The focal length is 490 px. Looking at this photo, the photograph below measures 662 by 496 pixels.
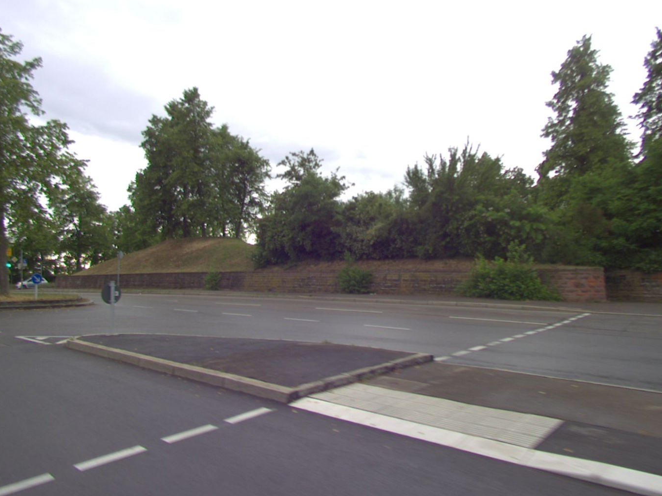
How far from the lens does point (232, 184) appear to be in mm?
48861

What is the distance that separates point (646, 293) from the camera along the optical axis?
20.7 meters

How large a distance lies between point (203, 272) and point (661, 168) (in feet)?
86.8

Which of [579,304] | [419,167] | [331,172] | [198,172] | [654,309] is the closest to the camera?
[654,309]

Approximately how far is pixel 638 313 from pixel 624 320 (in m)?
1.85

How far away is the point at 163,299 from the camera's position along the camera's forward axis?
2415 centimetres

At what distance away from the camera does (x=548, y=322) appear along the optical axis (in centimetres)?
1239

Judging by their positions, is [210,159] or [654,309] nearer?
[654,309]

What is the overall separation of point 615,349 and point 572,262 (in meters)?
12.9

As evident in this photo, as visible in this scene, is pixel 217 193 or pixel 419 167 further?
pixel 217 193

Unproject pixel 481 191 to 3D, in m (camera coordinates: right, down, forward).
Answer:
(6.85, -2.50, 22.38)

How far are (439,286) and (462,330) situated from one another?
38.5 feet

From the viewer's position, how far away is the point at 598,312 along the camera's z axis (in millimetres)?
14217

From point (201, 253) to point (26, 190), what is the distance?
20.6 m

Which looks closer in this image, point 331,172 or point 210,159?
point 331,172

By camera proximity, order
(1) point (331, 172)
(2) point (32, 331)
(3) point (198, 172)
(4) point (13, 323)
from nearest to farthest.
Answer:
(2) point (32, 331)
(4) point (13, 323)
(1) point (331, 172)
(3) point (198, 172)

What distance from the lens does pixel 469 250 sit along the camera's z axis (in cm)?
2254

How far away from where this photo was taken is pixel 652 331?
1052 centimetres

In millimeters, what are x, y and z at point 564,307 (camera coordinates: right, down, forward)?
(7353, 1849, 15566)

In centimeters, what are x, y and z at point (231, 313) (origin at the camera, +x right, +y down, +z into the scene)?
(-315, 202, 1533)

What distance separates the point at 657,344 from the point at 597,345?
96cm

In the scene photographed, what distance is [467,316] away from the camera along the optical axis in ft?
46.4

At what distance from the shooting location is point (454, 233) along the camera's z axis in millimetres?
23087
